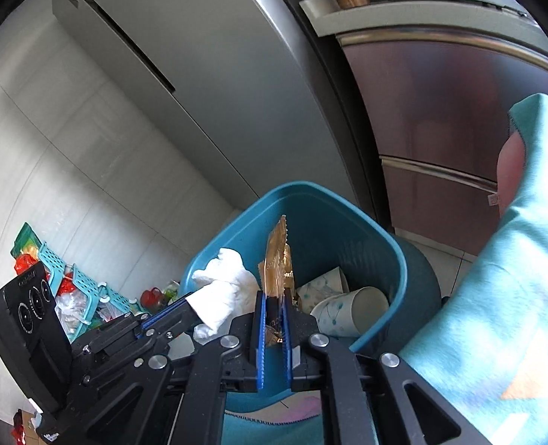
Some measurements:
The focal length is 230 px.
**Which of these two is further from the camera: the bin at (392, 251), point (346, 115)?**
The more distant is point (346, 115).

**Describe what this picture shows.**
A black gripper reaches over a teal bin with patterned paper cups inside, on a tiled floor beside a large grey appliance and some shiny drawers.

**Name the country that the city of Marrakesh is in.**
Marrakesh is in Morocco.

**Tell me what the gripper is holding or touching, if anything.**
A crumpled brown wrapper-like piece

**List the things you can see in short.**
A teal bin, paper cups, a crumpled white tissue, a brown wrapper-like piece, a black gripper, teal baskets, shiny drawers and blue-green fabric.

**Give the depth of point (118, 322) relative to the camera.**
I'd say 15.1 cm.

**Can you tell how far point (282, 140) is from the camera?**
59.2 cm, roughly.

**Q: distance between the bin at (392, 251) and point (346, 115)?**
42.4 cm or so.

